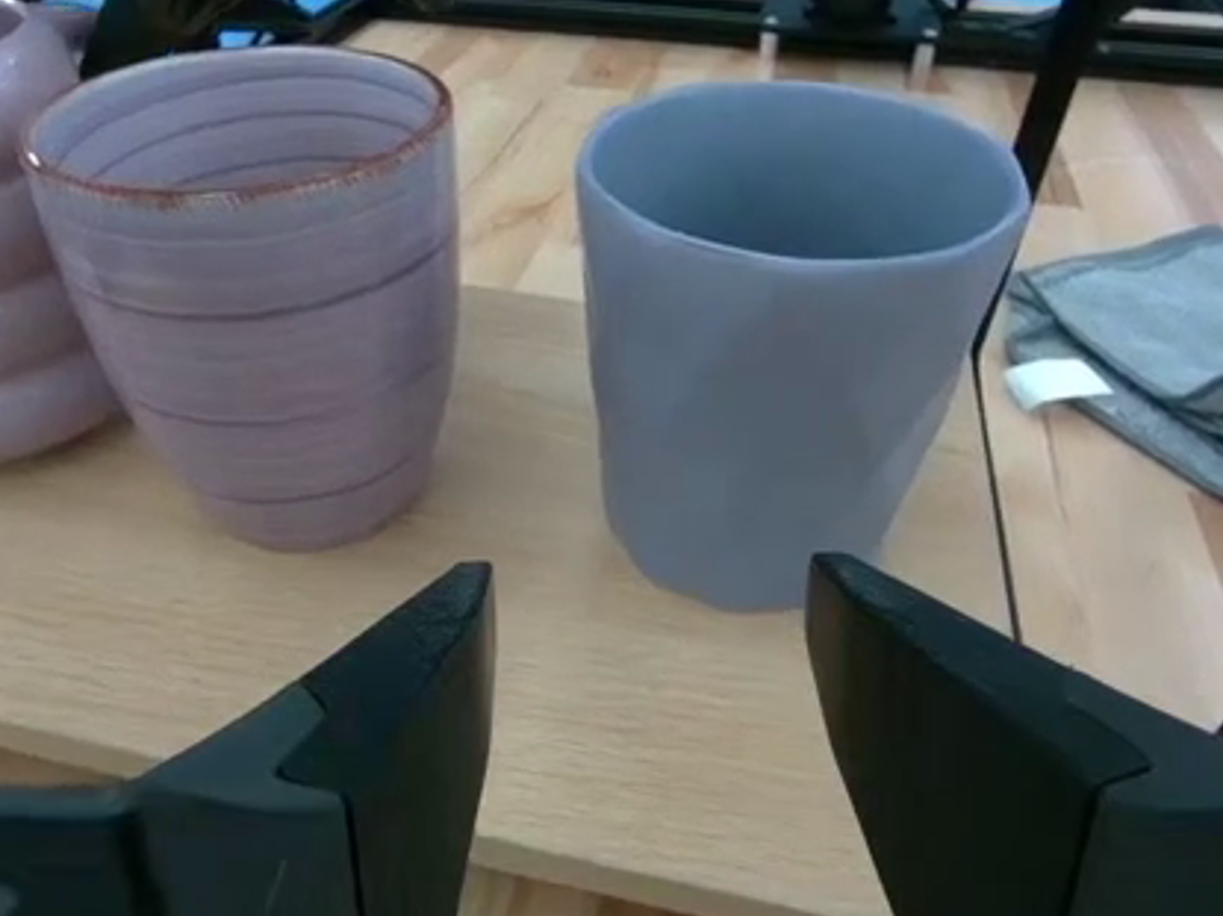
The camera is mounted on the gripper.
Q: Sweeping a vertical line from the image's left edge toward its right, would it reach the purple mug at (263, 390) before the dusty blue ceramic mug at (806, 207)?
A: yes
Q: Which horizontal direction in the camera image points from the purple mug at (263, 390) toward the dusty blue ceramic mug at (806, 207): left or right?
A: right
